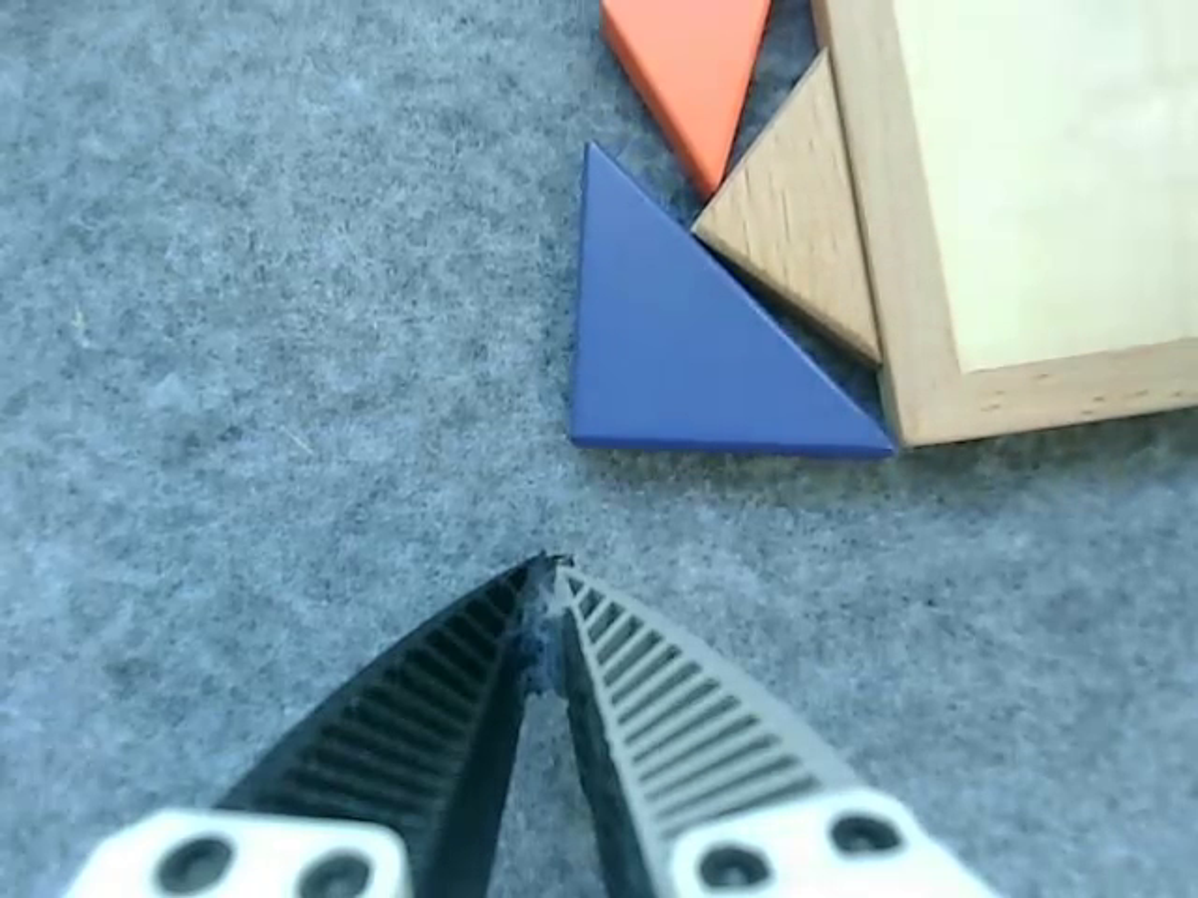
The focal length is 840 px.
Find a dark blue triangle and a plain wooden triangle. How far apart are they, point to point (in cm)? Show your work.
Dark blue triangle: pixel (682, 332), depth: about 12.0 cm
Plain wooden triangle: pixel (800, 210), depth: about 12.0 cm
Offset across the image: about 2.4 cm
Depth offset = 12.0 - 12.0 = 0.0 cm
Straight-line distance = sqrt(offset across the image^2 + depth offset^2) = sqrt(2.4^2 + 0.0^2) = 2.4 cm
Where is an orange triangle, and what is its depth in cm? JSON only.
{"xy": [689, 66], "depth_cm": 12.2}
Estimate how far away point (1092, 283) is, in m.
0.12
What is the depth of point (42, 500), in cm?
13.9
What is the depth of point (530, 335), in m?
0.13
